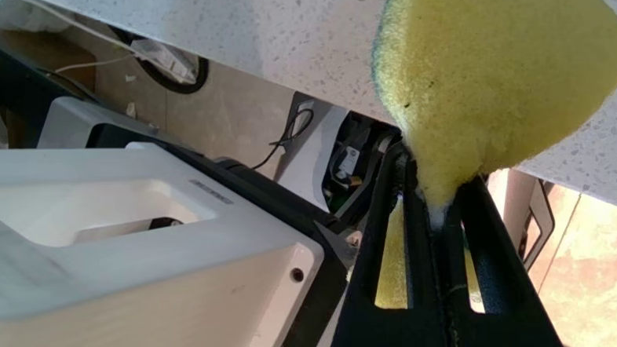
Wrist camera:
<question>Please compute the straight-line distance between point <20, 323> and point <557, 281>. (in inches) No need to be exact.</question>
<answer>Approx. 48 inches</answer>
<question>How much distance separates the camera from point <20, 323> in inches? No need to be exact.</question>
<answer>Approx. 8 inches</answer>
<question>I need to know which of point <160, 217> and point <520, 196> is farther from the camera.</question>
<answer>Point <520, 196></answer>
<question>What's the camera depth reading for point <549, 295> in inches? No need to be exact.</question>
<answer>Approx. 47 inches</answer>
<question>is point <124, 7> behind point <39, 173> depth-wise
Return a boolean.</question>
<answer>True</answer>
